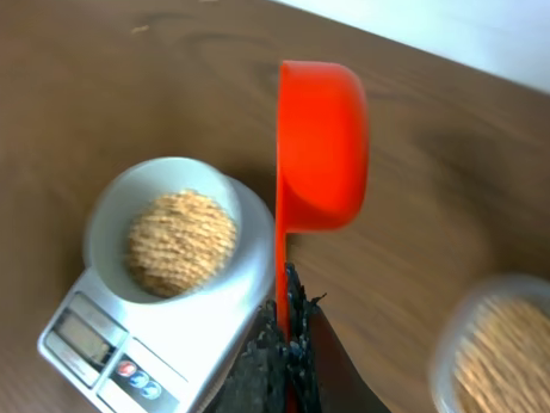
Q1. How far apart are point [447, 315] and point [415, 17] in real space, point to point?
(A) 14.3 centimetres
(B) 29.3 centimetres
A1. B

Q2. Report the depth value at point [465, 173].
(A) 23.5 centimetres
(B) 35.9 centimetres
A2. B

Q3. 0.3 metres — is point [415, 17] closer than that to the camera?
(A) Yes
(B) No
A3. B

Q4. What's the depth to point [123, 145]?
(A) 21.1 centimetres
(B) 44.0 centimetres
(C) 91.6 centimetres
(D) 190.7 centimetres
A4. B

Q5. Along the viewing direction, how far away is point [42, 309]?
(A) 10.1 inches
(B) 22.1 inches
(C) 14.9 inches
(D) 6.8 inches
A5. C

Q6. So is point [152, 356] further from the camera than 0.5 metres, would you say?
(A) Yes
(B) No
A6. B

